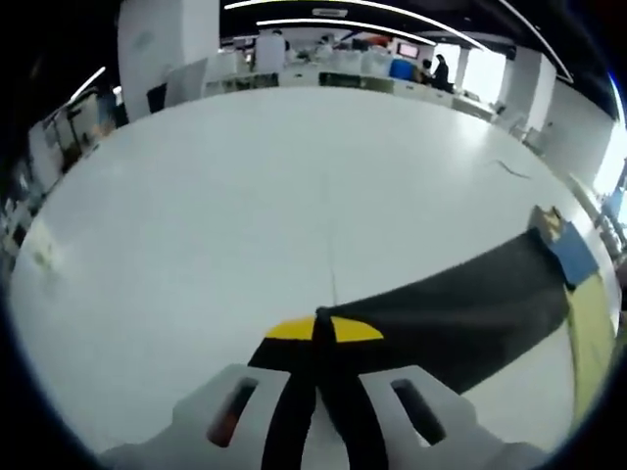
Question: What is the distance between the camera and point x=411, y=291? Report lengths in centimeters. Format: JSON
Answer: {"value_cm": 13.2}

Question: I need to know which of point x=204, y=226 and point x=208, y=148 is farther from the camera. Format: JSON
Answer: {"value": "point x=208, y=148"}

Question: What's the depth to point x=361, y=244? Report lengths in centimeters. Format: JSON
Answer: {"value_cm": 16.4}

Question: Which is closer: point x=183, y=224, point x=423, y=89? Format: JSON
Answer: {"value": "point x=183, y=224"}

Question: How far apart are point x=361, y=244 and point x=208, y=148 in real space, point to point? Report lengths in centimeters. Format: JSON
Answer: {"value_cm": 28.5}

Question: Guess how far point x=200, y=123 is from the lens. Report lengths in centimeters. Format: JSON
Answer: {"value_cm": 38.6}

